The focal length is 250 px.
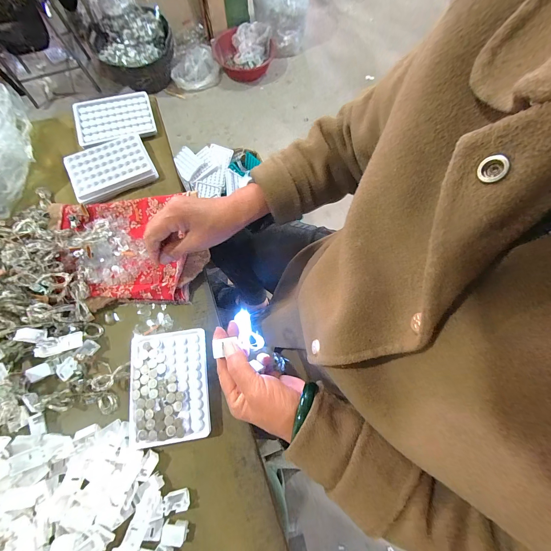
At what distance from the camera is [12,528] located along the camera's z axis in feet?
0.820

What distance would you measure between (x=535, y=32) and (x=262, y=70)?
1.707 meters

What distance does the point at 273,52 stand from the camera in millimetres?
1470

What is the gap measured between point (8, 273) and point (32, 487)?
0.804 ft

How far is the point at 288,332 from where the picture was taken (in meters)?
0.392

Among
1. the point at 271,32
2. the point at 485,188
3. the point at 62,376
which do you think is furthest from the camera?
the point at 271,32

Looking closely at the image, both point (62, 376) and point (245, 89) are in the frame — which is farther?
point (245, 89)

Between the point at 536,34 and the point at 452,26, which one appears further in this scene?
the point at 452,26

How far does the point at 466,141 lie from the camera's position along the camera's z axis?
0.112 metres

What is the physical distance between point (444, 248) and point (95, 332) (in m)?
0.415

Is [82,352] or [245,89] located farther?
[245,89]

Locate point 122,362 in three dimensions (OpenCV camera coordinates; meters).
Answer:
(-0.206, 0.116, 0.336)

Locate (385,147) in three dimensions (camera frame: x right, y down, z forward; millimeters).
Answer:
(82, -95, 186)

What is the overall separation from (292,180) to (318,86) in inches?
61.05

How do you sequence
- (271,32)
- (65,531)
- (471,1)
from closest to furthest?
(471,1), (65,531), (271,32)

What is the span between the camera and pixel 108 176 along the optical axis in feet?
1.321

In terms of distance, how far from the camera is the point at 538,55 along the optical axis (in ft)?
0.400

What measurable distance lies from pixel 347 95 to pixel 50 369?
1796mm

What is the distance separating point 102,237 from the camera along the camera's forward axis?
0.370 metres

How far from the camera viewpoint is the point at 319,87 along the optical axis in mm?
1476

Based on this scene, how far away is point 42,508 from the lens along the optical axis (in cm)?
26.3

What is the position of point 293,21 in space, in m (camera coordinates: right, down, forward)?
(0.100, -1.409, 1.388)

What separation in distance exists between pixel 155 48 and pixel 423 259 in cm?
178.6
